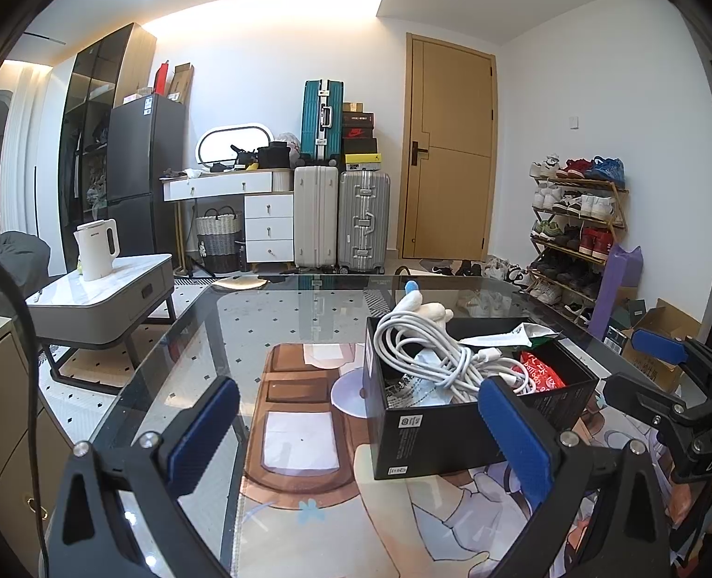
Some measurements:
Looking at point x=595, y=190 and the worktop at pixel x=278, y=321, the camera sits closer to the worktop at pixel x=278, y=321.
The scene depth at point x=380, y=399 is one hundred sixty-five millimetres.
Looking through the camera, point x=325, y=297 is about five hundred fourteen millimetres away.
For point x=493, y=455 versus point x=602, y=241, closer to the camera is point x=493, y=455.
Point x=430, y=412 sits one hundred forty-seven millimetres from the camera.
The range from the camera to point x=234, y=273 is two thousand millimetres.
